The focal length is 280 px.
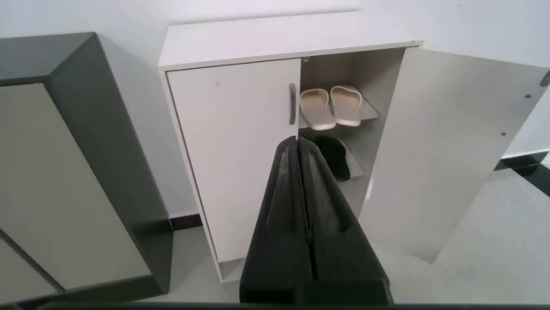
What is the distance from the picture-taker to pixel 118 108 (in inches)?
27.41

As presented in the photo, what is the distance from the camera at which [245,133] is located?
22.47 inches

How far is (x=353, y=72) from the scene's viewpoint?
31.58 inches

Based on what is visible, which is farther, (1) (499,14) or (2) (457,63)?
(1) (499,14)

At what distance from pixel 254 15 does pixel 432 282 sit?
0.976 metres

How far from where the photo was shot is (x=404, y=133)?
0.652m

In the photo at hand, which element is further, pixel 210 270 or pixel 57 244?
pixel 210 270

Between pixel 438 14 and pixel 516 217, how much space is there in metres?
0.869

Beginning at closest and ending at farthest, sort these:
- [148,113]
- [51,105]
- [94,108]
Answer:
[51,105]
[94,108]
[148,113]

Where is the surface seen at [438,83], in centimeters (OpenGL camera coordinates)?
(33.1, 14.9, -56.1)

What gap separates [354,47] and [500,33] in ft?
2.242

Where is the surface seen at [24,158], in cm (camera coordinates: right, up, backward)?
(-44.9, -0.2, -50.6)

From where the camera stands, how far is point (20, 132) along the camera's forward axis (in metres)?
0.476

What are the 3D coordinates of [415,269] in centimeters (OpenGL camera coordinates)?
(48.2, -38.1, -95.1)

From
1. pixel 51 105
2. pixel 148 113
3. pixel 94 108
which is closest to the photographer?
pixel 51 105

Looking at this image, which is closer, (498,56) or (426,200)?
(426,200)

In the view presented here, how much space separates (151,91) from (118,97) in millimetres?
81

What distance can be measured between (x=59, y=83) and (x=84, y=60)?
0.391ft

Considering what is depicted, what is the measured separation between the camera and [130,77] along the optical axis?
0.704m

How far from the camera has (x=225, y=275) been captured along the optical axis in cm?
91.0

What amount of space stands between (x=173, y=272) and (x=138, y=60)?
0.666 metres

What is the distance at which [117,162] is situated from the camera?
0.653m

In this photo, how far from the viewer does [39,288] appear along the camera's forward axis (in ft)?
2.382
